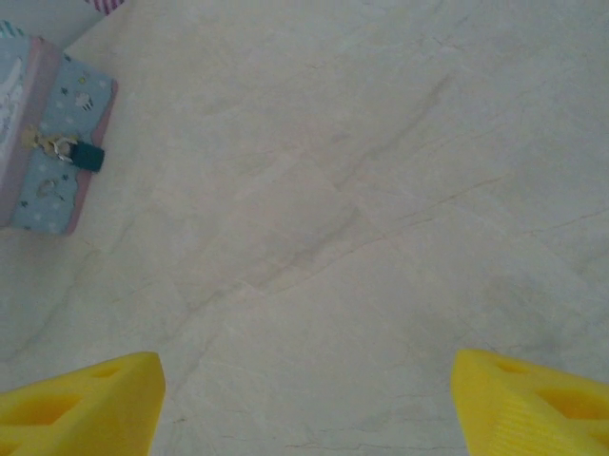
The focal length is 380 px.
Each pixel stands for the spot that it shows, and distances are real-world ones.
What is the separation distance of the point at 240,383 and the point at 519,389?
22.2cm

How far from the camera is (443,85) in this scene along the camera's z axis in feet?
0.74

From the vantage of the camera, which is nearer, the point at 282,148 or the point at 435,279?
the point at 435,279

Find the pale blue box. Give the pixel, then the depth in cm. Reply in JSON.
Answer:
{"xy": [43, 181], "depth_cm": 35.0}

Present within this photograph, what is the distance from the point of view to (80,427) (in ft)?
0.20

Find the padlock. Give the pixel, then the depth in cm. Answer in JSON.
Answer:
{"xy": [87, 155], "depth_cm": 36.5}

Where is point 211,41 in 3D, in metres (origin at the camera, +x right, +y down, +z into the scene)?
(-0.078, -0.166, 0.328)

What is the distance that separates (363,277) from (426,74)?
13.2 cm

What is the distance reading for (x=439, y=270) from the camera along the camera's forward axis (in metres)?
0.21

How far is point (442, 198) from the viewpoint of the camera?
0.706ft

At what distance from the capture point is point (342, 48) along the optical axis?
0.26m

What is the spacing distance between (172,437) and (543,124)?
1.057 ft

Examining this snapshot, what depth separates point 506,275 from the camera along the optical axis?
19.4cm

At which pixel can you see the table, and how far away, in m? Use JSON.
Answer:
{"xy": [362, 238], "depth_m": 0.234}

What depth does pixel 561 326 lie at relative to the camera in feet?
0.59

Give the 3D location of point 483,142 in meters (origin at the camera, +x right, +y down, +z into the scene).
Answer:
(0.103, -0.049, 0.209)

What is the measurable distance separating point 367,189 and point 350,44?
107 millimetres

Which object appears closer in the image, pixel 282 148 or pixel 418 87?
pixel 418 87

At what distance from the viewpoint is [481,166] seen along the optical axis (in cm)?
20.7
